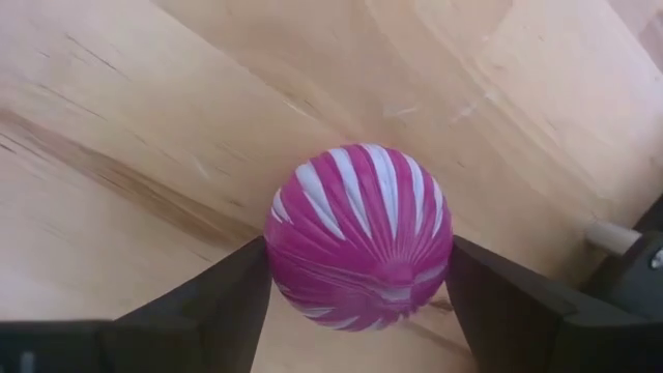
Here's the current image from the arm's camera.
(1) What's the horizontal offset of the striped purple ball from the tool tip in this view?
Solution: Roughly 0.3 cm left.
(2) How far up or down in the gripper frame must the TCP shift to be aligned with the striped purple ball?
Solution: Looks like 1.7 cm up.
